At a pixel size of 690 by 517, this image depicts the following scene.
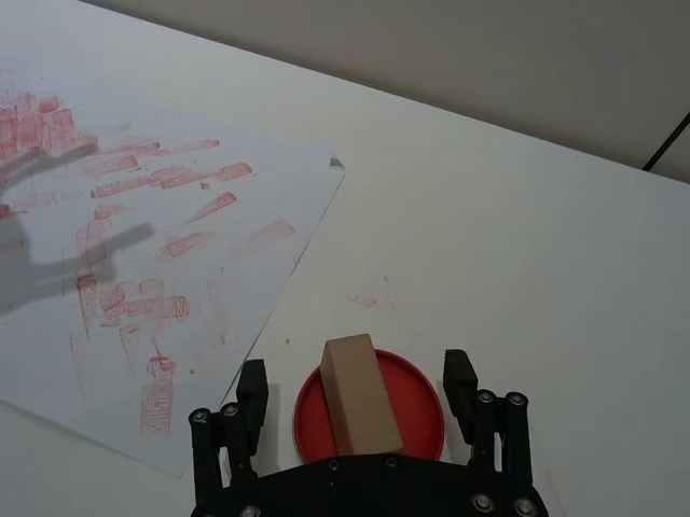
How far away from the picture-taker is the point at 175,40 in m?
0.361

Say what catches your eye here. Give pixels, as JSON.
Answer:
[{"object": "stamp", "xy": [361, 395]}]

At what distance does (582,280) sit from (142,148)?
0.292 meters

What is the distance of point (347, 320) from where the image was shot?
0.225 metres

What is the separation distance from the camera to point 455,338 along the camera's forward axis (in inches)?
8.82

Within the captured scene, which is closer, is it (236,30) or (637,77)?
(637,77)

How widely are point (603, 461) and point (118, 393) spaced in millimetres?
227

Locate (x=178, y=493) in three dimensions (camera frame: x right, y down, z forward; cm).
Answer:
(-7.0, 9.8, 17.4)

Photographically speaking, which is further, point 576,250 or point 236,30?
point 236,30

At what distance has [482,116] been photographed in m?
0.338

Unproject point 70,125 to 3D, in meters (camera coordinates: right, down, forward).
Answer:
(-0.191, -0.092, 0.289)

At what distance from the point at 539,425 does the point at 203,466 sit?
155 millimetres

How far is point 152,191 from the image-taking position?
10.31 inches

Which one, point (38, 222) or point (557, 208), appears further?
point (557, 208)

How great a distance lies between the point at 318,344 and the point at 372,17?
0.813ft

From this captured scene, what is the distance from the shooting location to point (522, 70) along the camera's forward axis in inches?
11.95

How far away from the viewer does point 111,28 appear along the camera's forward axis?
14.30 inches

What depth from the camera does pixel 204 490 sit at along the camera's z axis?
124mm
